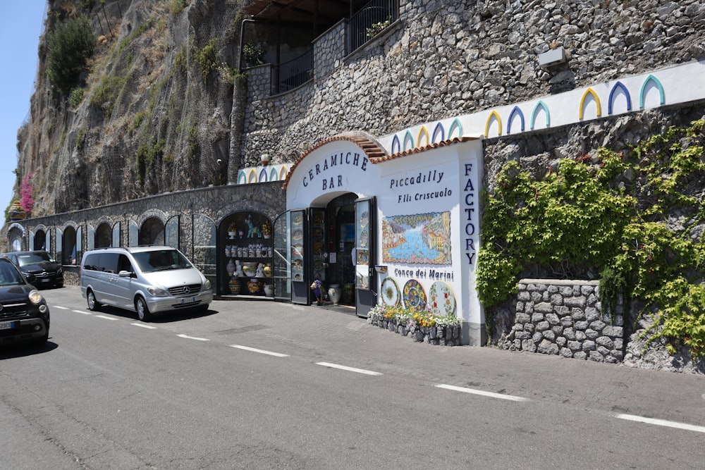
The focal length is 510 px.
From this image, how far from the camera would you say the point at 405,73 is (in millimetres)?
13070

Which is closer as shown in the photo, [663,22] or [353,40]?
[663,22]

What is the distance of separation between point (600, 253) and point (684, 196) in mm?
1399

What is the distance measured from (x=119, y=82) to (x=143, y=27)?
3852 millimetres

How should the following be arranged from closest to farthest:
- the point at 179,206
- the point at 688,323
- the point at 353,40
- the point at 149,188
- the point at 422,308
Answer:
the point at 688,323
the point at 422,308
the point at 353,40
the point at 179,206
the point at 149,188

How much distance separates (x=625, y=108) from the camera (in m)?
7.89

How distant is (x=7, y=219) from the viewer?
4319 cm

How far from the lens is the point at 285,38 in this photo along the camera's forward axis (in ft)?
70.3

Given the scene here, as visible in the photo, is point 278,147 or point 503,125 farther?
point 278,147

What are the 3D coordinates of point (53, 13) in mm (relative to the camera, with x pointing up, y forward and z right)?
(18499, 42219, -25010)

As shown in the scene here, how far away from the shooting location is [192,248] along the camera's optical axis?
18.1 metres

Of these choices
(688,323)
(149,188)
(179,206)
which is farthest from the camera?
(149,188)

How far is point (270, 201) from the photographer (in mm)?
15758

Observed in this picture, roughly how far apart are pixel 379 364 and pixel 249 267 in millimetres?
9111

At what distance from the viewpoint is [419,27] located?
41.4 ft

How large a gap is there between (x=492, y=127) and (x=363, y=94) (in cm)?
587

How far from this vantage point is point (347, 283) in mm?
14430

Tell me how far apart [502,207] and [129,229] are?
18.1 metres

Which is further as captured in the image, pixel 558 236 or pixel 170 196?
pixel 170 196

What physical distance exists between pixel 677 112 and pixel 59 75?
1648 inches

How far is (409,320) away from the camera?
33.3 feet

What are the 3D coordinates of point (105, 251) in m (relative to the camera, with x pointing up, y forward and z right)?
(-0.51, 15.12, -7.40)

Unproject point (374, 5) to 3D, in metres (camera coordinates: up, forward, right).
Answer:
(6.87, 15.15, 0.67)
